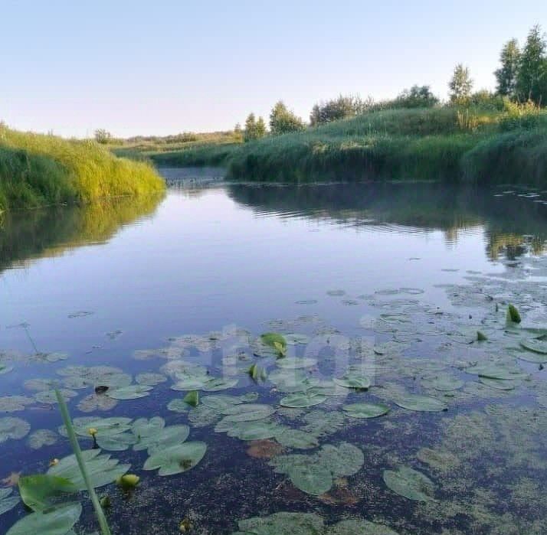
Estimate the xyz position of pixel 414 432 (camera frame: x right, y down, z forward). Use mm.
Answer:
(410, 483, 1534)

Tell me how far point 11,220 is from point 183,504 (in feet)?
22.3

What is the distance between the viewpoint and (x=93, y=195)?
1010 centimetres

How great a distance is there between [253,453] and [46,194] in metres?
8.57

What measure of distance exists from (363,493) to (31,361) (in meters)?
1.58

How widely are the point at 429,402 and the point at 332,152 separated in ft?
42.2

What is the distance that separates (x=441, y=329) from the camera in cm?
235

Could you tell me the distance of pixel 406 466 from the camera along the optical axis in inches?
53.9

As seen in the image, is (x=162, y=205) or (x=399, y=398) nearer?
(x=399, y=398)

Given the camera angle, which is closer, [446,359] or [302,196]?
[446,359]

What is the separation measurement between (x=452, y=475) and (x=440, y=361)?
0.73 meters

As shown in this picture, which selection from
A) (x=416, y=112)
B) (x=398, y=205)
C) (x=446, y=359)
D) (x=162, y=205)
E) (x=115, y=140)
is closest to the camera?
(x=446, y=359)

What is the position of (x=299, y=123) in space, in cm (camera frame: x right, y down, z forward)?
(142, -797, 2909)

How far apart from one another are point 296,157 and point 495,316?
1283 cm

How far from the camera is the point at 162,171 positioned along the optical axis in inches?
1072

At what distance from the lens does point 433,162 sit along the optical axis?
12.0 m

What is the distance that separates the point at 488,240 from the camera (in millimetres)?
4566

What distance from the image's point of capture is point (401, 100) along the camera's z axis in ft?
75.5

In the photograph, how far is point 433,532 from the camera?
3.73 ft

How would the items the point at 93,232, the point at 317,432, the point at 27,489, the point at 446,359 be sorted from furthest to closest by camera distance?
1. the point at 93,232
2. the point at 446,359
3. the point at 317,432
4. the point at 27,489

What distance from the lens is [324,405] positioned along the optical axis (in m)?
1.72

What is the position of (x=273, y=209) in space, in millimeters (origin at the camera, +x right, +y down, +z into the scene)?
(-6, -911, 8227)

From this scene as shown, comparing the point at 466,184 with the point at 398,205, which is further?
the point at 466,184
